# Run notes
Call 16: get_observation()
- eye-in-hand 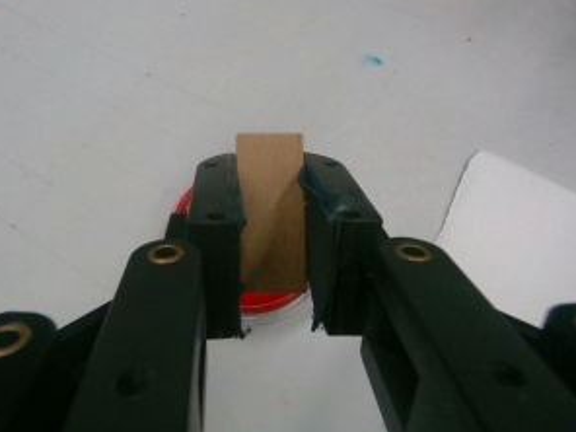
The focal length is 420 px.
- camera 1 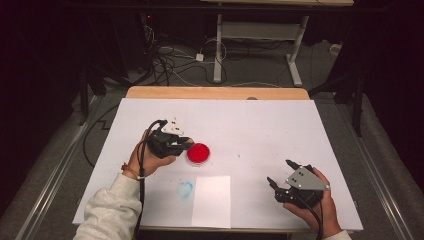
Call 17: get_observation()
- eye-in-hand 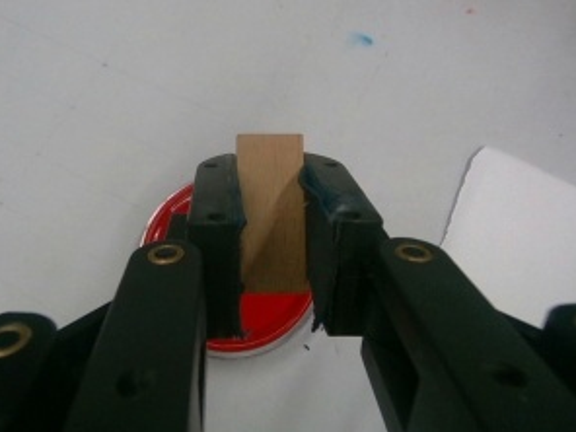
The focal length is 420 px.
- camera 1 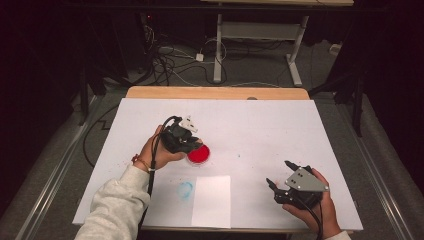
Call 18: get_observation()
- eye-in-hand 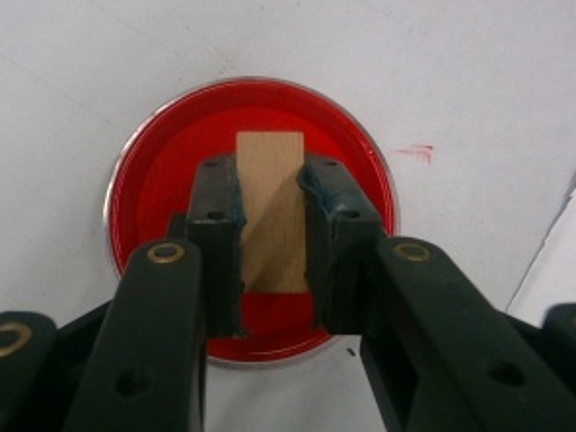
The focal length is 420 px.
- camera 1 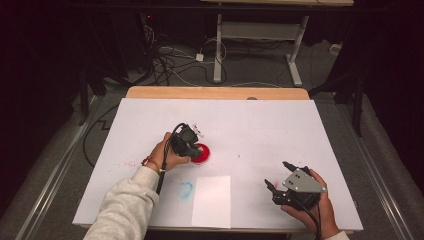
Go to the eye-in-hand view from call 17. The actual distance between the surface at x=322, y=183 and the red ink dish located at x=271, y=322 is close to 90 millimetres.
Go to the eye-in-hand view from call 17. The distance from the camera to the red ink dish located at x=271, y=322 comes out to 169 millimetres.
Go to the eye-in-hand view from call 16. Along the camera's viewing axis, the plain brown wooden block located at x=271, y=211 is 100 millimetres out.
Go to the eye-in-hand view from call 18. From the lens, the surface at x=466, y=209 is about 133 millimetres away.
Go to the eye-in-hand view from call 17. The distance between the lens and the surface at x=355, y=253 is 84 millimetres.
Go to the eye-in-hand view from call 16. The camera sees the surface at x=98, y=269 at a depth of 204 millimetres.
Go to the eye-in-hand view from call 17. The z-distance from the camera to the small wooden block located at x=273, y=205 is 101 millimetres.
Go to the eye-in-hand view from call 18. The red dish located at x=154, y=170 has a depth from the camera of 112 millimetres.
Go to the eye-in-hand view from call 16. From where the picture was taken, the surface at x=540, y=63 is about 259 millimetres away.
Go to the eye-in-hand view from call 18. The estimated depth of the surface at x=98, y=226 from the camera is 121 millimetres.
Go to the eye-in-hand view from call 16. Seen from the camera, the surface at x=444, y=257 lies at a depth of 80 millimetres.
